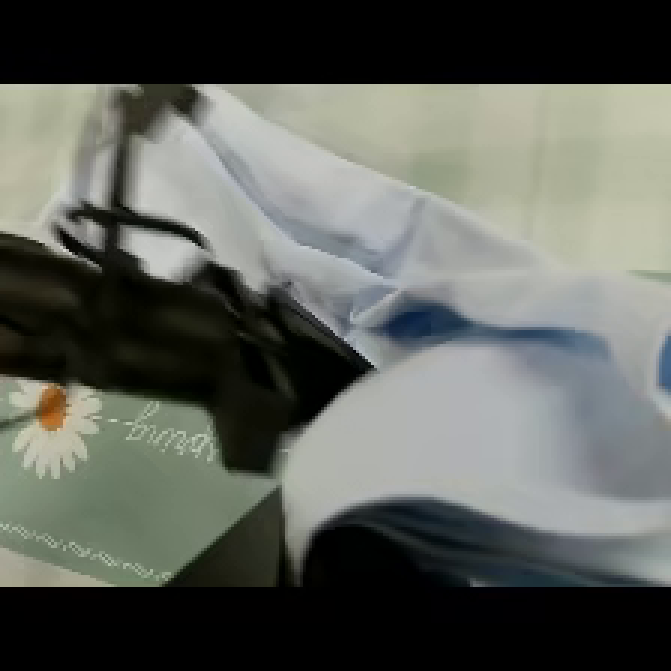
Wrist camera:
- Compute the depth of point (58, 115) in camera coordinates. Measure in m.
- ~0.643 metres
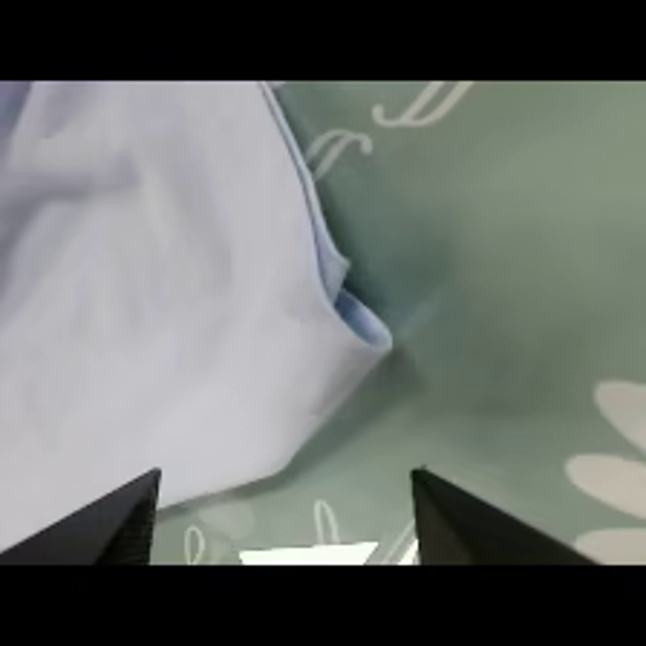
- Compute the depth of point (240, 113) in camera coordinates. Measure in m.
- ~0.173 metres
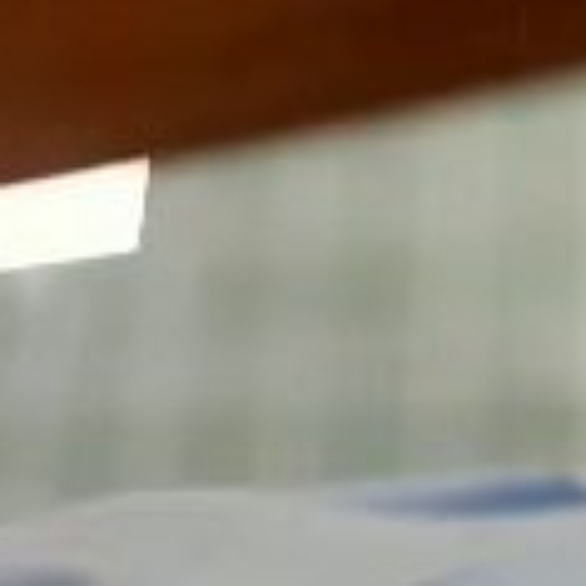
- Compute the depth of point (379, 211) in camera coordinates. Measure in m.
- ~0.621 metres
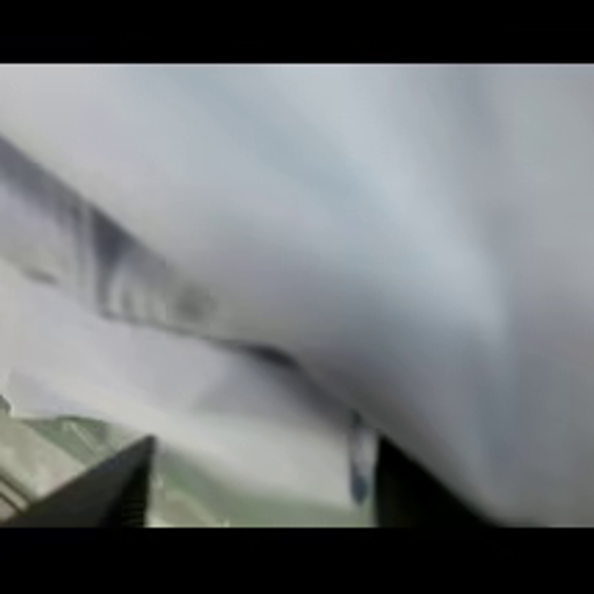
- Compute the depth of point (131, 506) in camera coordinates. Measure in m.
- ~0.164 metres
